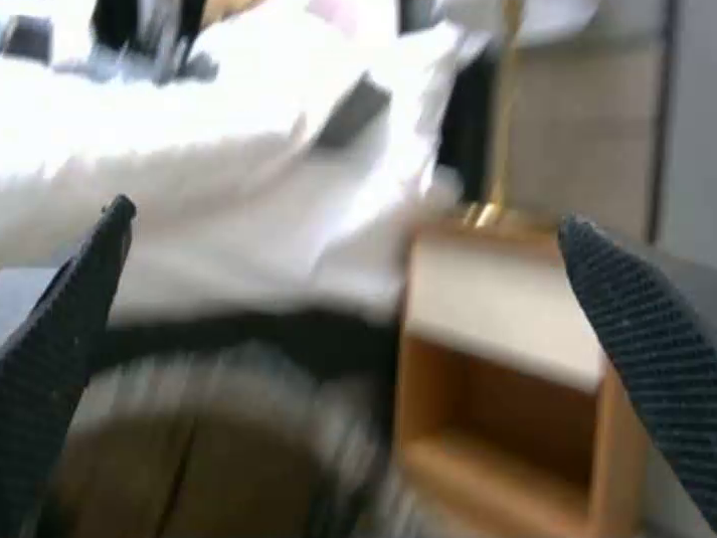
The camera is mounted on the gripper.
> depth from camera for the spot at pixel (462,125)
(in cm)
Around 125.3 centimeters.
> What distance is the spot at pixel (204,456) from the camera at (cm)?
Somewhere near 75.4 centimeters.
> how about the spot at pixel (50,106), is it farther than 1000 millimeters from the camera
no
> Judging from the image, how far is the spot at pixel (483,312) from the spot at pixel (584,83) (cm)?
47.7 centimeters
